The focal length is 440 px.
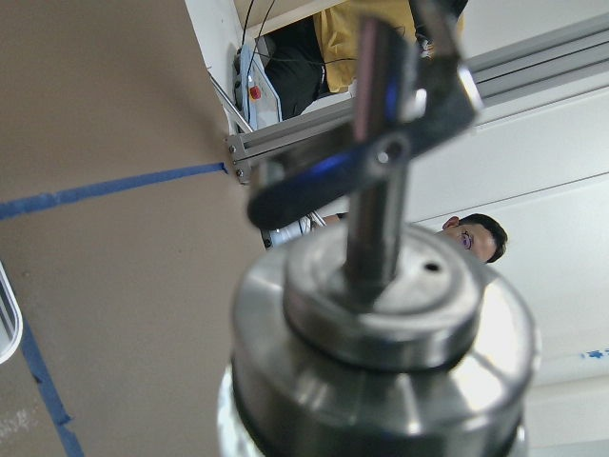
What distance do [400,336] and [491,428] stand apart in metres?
0.033

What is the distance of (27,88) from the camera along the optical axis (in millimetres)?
303

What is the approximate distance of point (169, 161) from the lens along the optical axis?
0.457 m

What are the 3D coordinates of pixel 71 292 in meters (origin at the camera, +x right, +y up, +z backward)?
(-0.157, -0.044, -0.295)

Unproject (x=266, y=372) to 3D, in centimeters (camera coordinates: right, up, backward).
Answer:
(-1.1, -4.1, -12.3)

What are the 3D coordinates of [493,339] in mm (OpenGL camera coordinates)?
(55, -33, -129)

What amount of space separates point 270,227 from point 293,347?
0.118 ft

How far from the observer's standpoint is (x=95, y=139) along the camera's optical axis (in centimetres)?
35.7

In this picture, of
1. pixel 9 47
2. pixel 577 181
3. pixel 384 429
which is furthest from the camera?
pixel 577 181

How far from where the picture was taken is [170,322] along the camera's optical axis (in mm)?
388

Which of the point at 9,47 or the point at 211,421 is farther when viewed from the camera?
the point at 211,421

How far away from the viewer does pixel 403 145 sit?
0.116 meters

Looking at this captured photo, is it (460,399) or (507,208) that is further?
(507,208)

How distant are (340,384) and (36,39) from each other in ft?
1.125

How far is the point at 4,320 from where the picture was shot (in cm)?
24.5

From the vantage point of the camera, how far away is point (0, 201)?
0.262 m

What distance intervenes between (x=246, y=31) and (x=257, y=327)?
1.224 meters

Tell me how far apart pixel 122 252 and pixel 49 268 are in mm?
72

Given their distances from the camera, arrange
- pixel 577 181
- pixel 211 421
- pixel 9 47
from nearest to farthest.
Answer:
1. pixel 9 47
2. pixel 211 421
3. pixel 577 181

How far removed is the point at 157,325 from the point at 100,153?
149mm

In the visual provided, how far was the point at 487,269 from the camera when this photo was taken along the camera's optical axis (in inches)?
5.75

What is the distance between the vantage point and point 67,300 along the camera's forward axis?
0.949 ft

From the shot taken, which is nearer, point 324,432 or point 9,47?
point 324,432
